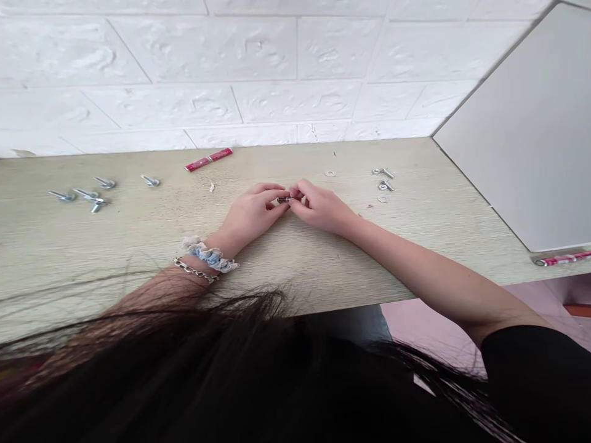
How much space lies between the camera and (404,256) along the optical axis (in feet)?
0.752

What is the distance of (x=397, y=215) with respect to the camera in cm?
32.4

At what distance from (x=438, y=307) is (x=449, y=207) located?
0.228 meters

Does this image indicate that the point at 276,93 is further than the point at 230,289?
Yes

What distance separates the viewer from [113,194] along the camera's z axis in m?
0.349

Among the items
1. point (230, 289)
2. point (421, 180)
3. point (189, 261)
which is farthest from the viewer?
point (421, 180)

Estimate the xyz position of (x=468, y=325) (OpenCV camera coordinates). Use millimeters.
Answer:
(194, 154, 208)

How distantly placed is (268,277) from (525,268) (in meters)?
0.385

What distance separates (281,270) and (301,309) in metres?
0.068

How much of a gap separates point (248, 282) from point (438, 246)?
0.291m

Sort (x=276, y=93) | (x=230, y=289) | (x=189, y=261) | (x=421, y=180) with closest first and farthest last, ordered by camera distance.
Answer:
(x=189, y=261) < (x=230, y=289) < (x=276, y=93) < (x=421, y=180)

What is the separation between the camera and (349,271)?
0.271m

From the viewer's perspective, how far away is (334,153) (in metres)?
0.402

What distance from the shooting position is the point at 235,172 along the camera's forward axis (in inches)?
14.58

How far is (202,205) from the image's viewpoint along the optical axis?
1.090ft

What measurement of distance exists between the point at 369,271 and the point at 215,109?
1.340 feet

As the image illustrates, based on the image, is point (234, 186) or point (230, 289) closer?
point (230, 289)

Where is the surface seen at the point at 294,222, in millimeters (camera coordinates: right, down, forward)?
(-1, 1, 312)

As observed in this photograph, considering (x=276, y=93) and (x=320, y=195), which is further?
(x=276, y=93)

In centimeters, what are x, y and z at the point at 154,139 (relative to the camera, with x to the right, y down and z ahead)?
(-26.2, -20.0, 38.0)

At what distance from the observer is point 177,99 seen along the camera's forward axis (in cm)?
30.4

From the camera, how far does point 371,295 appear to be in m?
0.253

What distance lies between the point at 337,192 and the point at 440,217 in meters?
0.184
